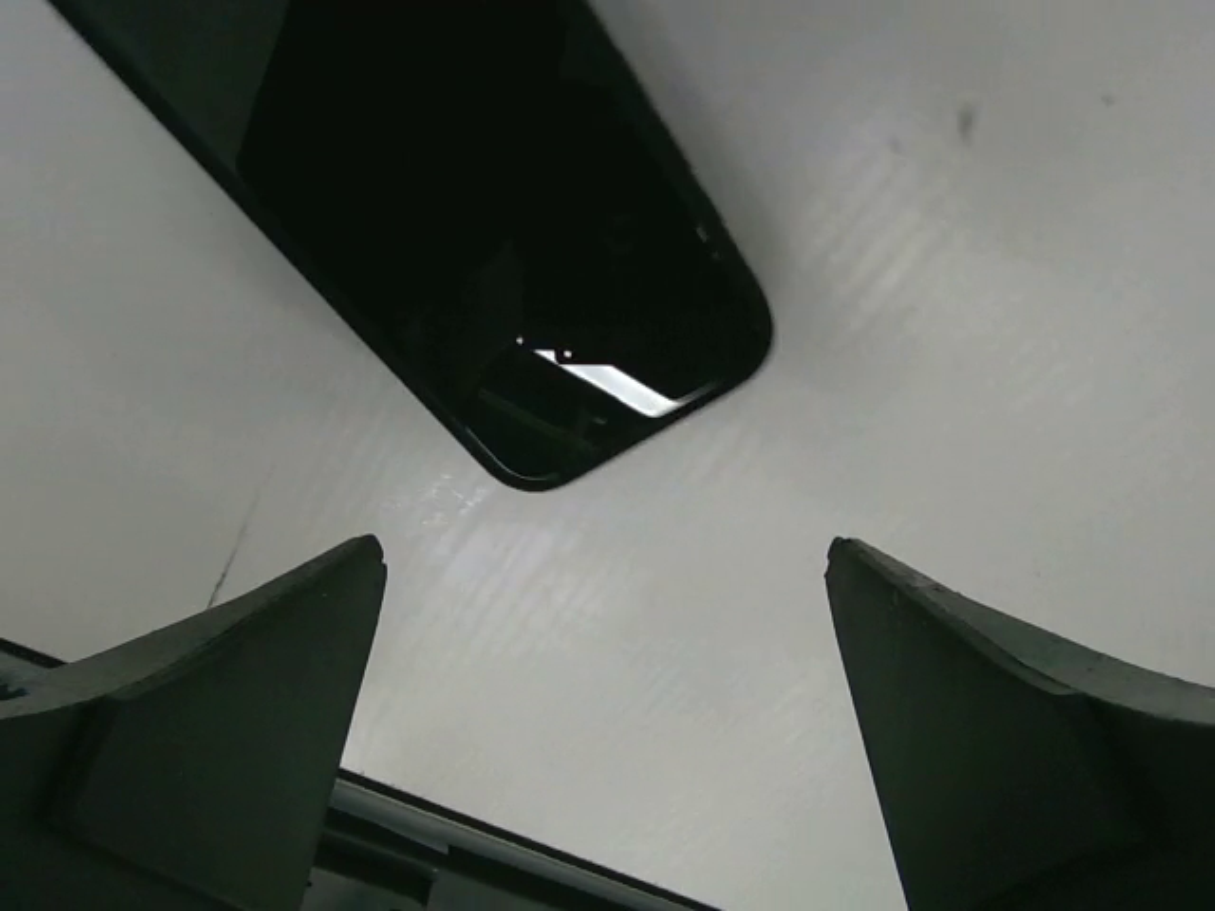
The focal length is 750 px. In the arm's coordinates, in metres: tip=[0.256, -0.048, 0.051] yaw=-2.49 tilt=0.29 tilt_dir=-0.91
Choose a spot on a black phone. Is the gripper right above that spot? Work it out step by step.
Black phone: pixel (515, 249)
Spot straight below the gripper: (604, 454)
Offset right in the picture ≈ -0.017 m
Offset up in the picture ≈ 0.050 m
Picture right, in the arm's axes = (cos(yaw), sin(yaw)) = (cos(-2.49), sin(-2.49)) = (-0.795, -0.606)
Picture up, in the arm's axes = (-sin(yaw), cos(yaw)) = (0.606, -0.795)
Move = offset right × picture right + offset up × picture up = -0.017 × (-0.795, -0.606) + 0.050 × (0.606, -0.795) = (0.044, -0.029) m
New position = tip + move = (0.256, -0.048) + (0.044, -0.029) = (0.300, -0.077) m
Length of the move = √(0.044² + (-0.029)²) = 0.053 m
Lined up (within 0.02 m)? 0.053 ≥ 0.02, so no
